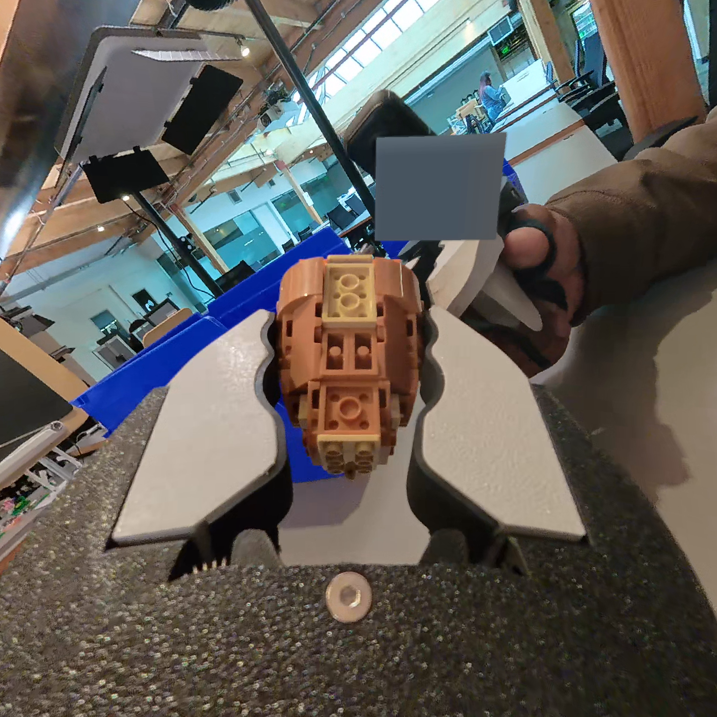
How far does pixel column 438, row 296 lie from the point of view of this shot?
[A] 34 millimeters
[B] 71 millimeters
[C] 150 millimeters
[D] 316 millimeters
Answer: C
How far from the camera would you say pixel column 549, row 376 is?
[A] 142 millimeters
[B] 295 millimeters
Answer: B
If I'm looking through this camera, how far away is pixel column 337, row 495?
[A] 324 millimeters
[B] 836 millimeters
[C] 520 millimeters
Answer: A
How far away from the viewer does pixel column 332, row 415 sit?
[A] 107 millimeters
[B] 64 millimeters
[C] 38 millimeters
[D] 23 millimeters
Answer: A
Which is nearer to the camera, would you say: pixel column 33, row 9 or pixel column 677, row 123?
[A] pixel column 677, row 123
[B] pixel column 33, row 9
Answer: A
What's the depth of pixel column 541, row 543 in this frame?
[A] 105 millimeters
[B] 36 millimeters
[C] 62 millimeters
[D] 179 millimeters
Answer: C
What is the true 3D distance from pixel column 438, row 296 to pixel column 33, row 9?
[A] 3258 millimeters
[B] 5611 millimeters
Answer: A
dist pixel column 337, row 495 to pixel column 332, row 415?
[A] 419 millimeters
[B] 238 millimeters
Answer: B
